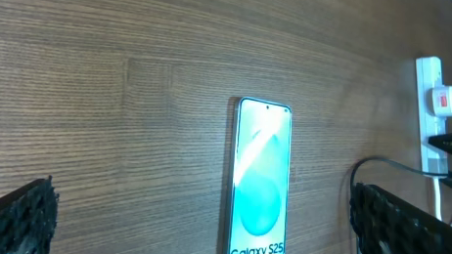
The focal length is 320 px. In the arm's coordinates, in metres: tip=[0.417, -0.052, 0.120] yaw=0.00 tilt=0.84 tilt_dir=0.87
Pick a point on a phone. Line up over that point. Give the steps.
Phone: at (262, 122)
Spot straight below the gripper: (84, 163)
Error right in the picture ≈ 0.155 m
Error up in the picture ≈ 0.030 m
Picture right, in the arm's axes = (cos(yaw), sin(yaw)) = (cos(0.00), sin(0.00)) = (1.000, 0.000)
Picture up, in the arm's axes = (-sin(yaw), cos(yaw)) = (0.000, 1.000)
Move = error right × picture right + error up × picture up = 0.155 × (1.000, 0.000) + 0.030 × (0.000, 1.000) = (0.155, 0.030) m
New position = tip + move = (0.417, -0.052) + (0.155, 0.030) = (0.572, -0.022) m
Length of the move = √(0.155² + 0.030²) = 0.158 m
Lined up already (within 0.02 m)? 0.158 ≥ 0.02, so no
